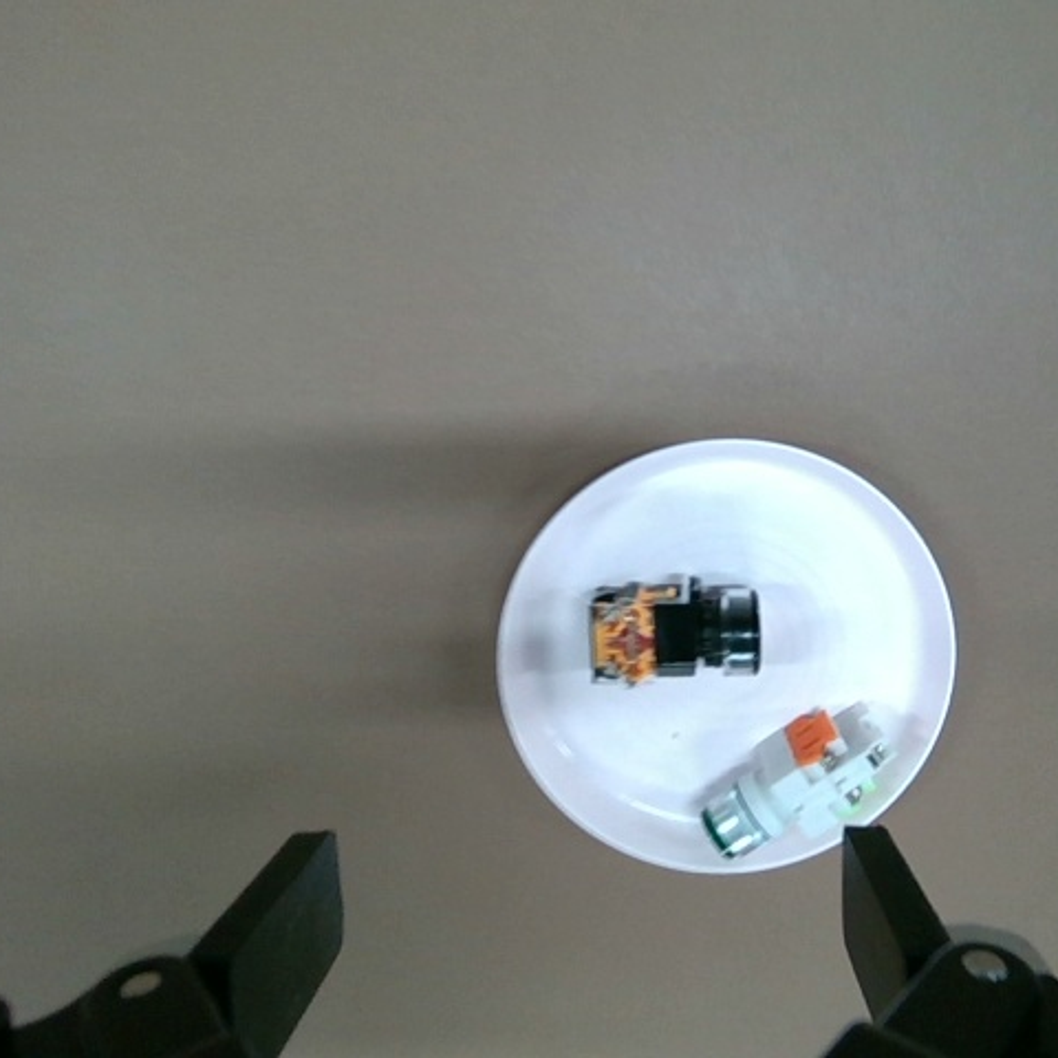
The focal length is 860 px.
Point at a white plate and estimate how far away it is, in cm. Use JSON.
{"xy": [761, 516], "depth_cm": 34.8}
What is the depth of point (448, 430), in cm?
34.6
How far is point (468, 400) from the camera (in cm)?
34.4
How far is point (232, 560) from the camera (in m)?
0.36
